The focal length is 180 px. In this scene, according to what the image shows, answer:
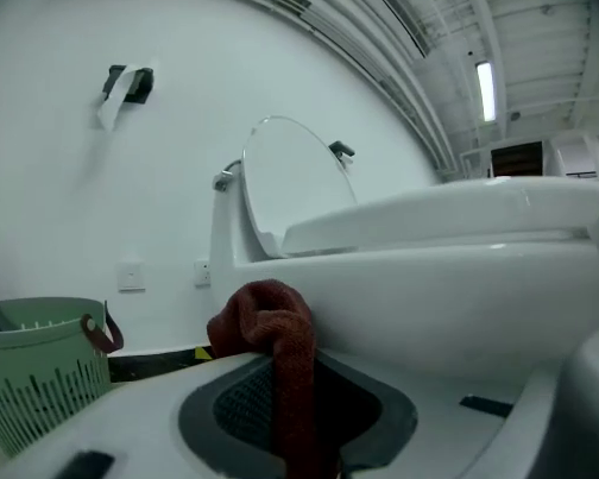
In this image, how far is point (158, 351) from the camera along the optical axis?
17.00 inches

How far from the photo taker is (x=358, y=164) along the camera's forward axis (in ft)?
4.272

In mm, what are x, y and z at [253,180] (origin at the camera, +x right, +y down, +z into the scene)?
(-89, -118, 342)

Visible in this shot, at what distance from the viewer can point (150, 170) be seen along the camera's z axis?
19.78 inches

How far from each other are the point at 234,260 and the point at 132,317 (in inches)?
19.37

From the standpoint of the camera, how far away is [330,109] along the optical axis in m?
1.192

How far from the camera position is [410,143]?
2.442m

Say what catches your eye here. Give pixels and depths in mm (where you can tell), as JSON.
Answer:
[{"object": "toilet bowl", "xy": [471, 281]}, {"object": "red cloth", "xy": [283, 376], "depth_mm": 76}]

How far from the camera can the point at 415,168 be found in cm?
235.2

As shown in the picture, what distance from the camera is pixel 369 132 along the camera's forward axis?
59.88 inches

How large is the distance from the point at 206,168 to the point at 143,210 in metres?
0.280

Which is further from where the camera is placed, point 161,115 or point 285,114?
point 285,114

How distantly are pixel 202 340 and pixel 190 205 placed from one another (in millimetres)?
494

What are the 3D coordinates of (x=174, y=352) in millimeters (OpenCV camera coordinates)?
(-432, 379, 461)

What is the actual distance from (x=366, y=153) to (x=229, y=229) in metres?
1.478

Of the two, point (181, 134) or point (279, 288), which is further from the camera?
point (181, 134)

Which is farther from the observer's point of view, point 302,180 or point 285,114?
point 285,114

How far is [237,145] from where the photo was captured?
0.719 meters
